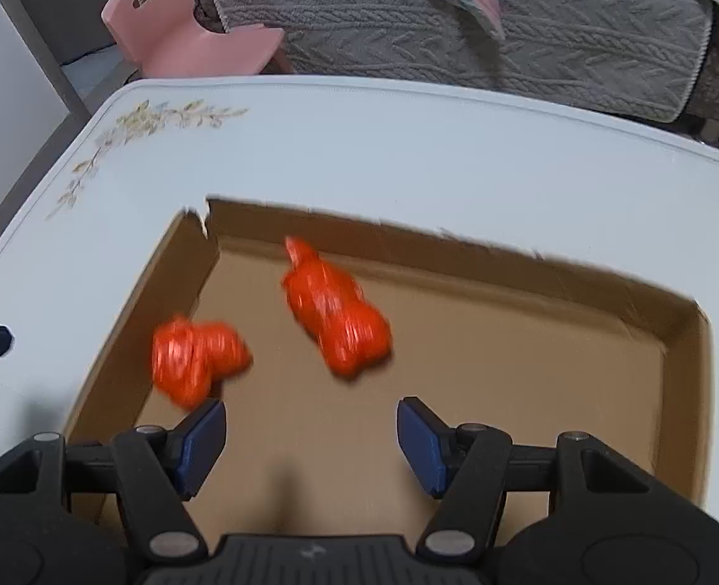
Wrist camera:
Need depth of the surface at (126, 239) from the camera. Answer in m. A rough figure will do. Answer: around 0.35 m
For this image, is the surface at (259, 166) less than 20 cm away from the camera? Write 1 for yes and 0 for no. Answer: 0
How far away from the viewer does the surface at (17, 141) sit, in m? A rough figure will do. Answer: around 1.07 m
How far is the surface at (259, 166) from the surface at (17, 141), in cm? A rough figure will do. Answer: around 122 cm
